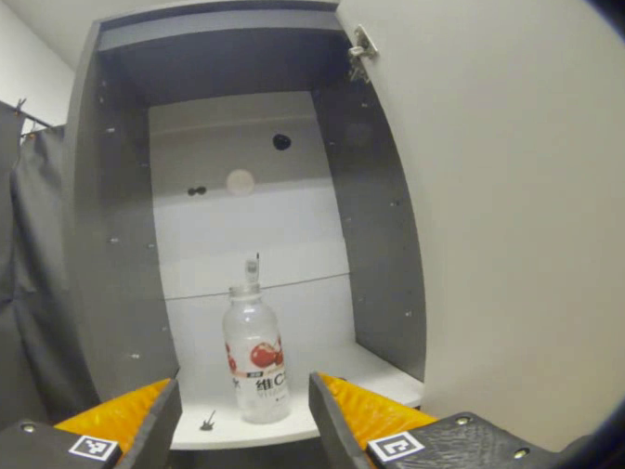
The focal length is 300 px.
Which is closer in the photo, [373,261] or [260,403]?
[260,403]

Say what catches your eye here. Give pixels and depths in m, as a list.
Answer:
- cabinet (110, 256): 0.125 m

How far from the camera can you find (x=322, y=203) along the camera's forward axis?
0.887ft

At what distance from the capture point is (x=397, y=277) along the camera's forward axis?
0.617 ft

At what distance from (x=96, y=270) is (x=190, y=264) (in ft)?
0.42

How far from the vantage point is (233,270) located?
243 mm

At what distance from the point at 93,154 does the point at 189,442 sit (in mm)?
179

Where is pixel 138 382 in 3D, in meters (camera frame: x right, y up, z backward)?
(-0.093, -0.099, -0.129)

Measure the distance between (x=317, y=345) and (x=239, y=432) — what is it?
138mm

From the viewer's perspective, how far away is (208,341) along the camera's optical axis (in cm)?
22.9

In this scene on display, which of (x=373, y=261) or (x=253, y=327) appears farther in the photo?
(x=373, y=261)

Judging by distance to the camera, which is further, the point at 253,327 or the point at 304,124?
the point at 304,124

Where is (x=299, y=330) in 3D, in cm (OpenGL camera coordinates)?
(-0.8, -9.7, -25.4)

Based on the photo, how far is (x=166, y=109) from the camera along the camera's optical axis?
0.785 ft

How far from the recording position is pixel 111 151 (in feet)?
0.44

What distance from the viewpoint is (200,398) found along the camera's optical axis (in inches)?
6.48

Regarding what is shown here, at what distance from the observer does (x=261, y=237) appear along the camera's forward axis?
25.3 centimetres

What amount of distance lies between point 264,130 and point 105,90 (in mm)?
160
